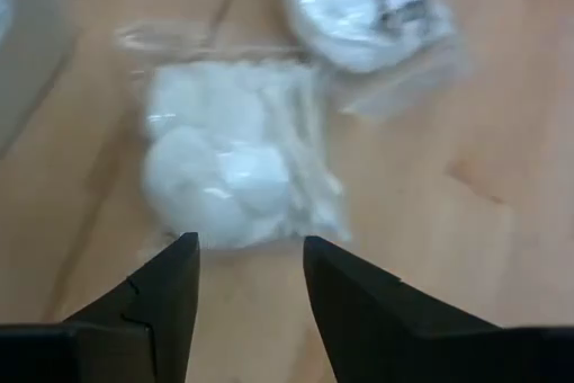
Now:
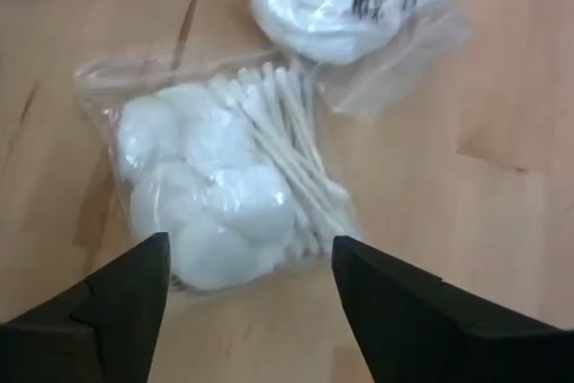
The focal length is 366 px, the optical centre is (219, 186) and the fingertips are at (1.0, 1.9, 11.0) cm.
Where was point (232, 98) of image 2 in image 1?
[253, 83]
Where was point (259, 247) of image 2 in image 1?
[256, 217]
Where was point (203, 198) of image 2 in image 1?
[214, 165]
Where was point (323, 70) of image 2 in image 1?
[340, 73]
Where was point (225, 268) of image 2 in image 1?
[224, 231]
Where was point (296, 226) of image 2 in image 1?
[290, 207]
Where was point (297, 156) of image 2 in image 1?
[303, 144]
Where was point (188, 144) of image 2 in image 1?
[208, 115]
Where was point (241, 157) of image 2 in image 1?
[253, 135]
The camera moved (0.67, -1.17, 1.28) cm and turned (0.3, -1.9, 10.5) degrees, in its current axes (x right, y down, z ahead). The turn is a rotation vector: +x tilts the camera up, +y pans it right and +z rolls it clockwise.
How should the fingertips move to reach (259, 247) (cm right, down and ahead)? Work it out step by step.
Match in image 1: (256, 217)
Lens distortion: small
With the camera's turn undone = (256, 217) rotated by (-0.3, 1.9, -10.5) degrees = (273, 211)
Disparity in y = 211 - 247 = -36 px
Pixels from centre = 211 - 186 = 25 px
Depth = (focal length × move down - pixels from centre × move ahead) / disparity = (366 × (-1.17) - 25 × 1.28) / (-36) = (-428.22 - 32) / (-36) = -460.22 / (-36) = 12.8 cm
Right of the camera = (x - centre x) × depth / focal length = (259 - 219) × 12.8 / 366 = 1.4 cm
Down from the camera = (y - centre y) × depth / focal length = (247 - 186) × 12.8 / 366 = 2.1 cm
From the fingertips = (right, down, depth) - fingertips = (1.4, 2.1, 12.8) - (1.0, 1.9, 11.0) = (0.4, 0.2, 1.8) cm
Between the fingers? no
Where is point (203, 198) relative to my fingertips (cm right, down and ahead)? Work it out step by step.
Match in image 1: (214, 165)
Lens distortion: small
With the camera's turn undone = (214, 165) rotated by (-0.3, 1.9, -10.5) degrees = (223, 167)
Disparity in y = 167 - 198 = -31 px
Pixels from centre = 167 - 186 = -19 px
Depth = (focal length × move down - pixels from centre × move ahead) / disparity = (366 × (-1.17) - (-19) × 1.28) / (-31) = (-428.22 - (-24.32)) / (-31) = -403.9 / (-31) = 13.0 cm
Right of the camera = (x - centre x) × depth / focal length = (203 - 219) × 13.0 / 366 = -0.6 cm
Down from the camera = (y - centre y) × depth / focal length = (198 - 186) × 13.0 / 366 = 0.4 cm
From the fingertips = (right, down, depth) - fingertips = (-0.6, 0.4, 13.0) - (1.0, 1.9, 11.0) = (-1.6, -1.5, 2.0) cm
Between the fingers? no
